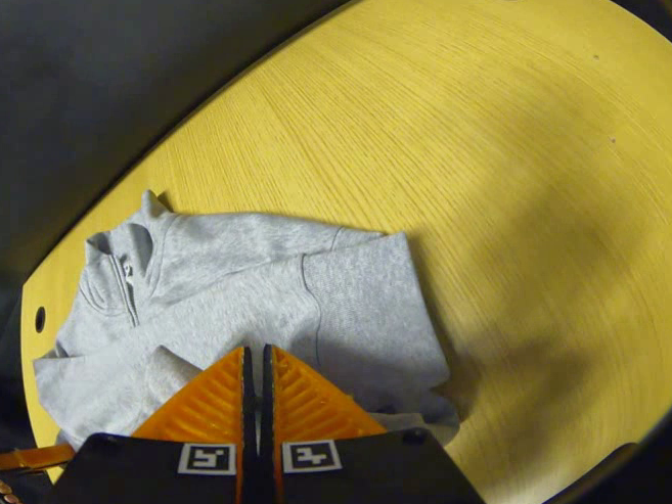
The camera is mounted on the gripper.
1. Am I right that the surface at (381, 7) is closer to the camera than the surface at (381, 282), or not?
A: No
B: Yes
A: No
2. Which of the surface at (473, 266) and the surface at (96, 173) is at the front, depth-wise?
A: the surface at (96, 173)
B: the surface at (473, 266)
B: the surface at (473, 266)
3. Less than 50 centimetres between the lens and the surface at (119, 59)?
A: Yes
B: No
A: Yes
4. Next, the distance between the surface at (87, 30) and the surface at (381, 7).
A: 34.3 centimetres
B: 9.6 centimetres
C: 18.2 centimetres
A: 34.3 centimetres
